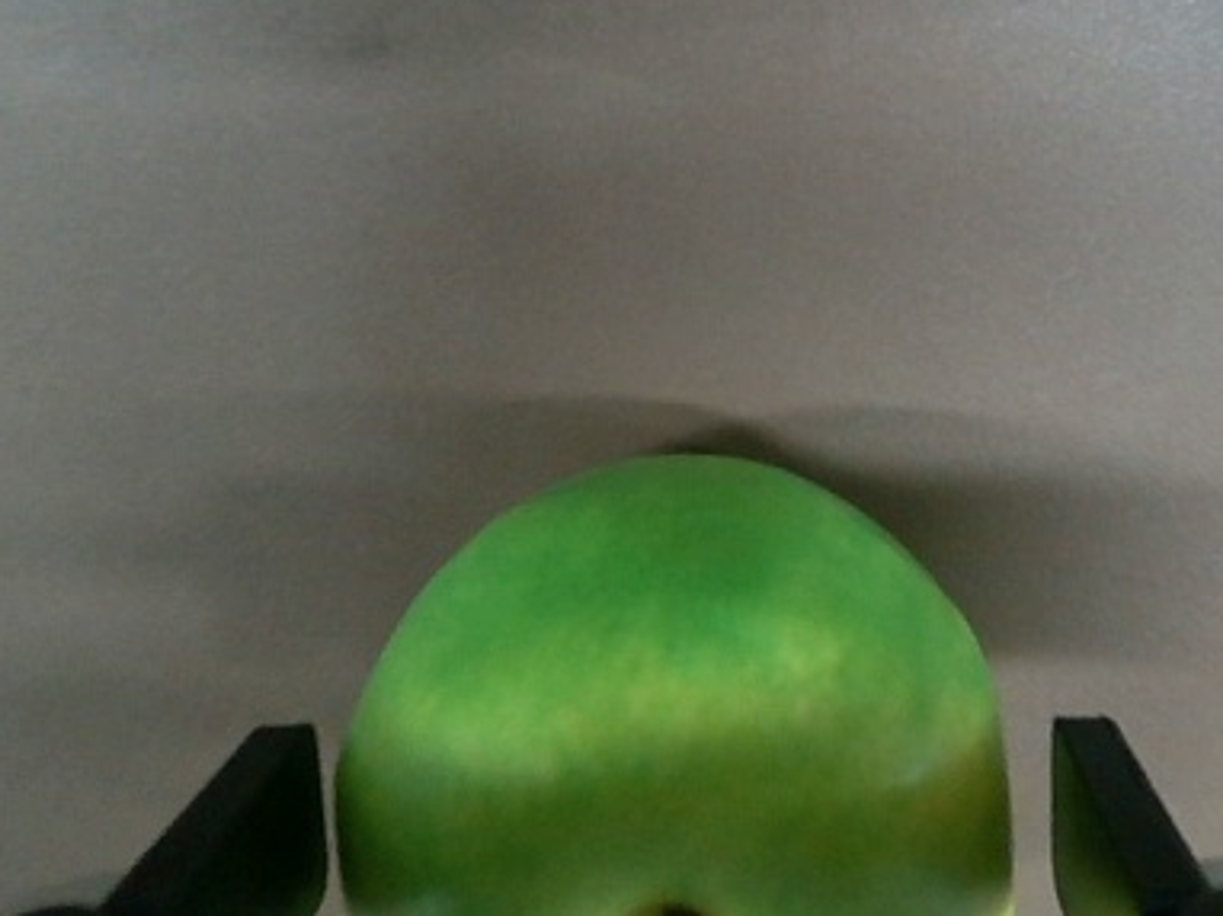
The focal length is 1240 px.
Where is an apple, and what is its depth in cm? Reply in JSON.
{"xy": [673, 799], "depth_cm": 12.1}
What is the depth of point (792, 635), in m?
0.128
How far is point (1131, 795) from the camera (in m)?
0.127
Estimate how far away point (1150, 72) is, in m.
0.158
